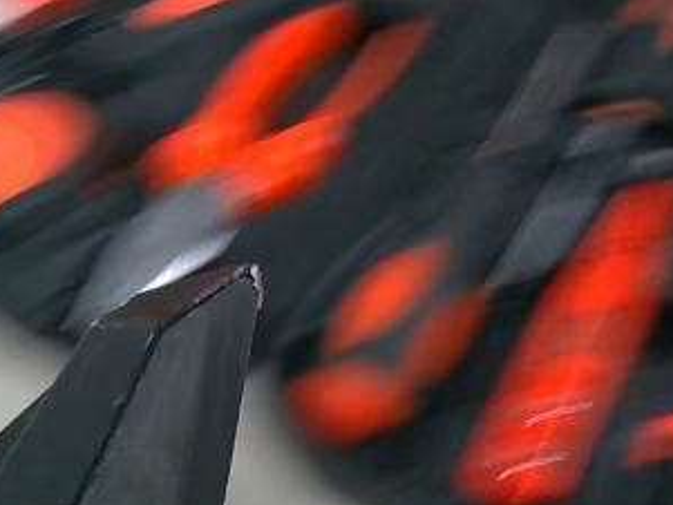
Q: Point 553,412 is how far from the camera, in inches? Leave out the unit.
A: 7.0
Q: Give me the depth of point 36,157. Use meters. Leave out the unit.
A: 0.230
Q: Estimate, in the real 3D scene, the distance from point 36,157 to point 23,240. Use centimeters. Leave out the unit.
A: 2.6
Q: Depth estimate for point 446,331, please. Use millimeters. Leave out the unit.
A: 190
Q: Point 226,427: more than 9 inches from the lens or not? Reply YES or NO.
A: NO
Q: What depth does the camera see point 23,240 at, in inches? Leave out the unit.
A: 8.4
